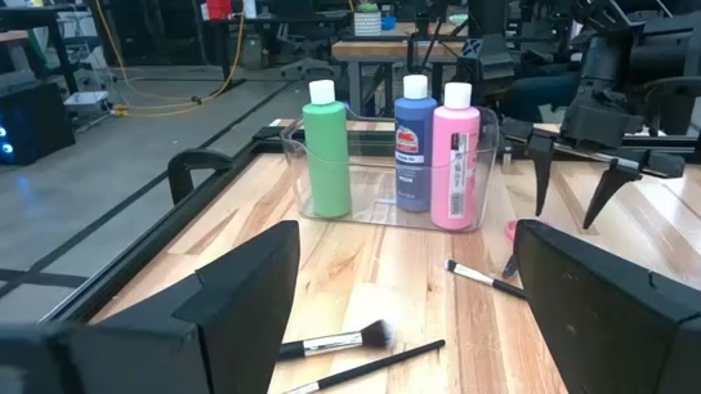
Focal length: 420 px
With x increasing to the right across the image, is the x-coordinate of the pink bottle located at x=455, y=115 less than that of the green bottle located at x=326, y=131?
no
If the green bottle located at x=326, y=131 had been mistakenly moved to exactly where the pink bottle located at x=455, y=115 is, which way would it need to go back in the image, right or left?
left
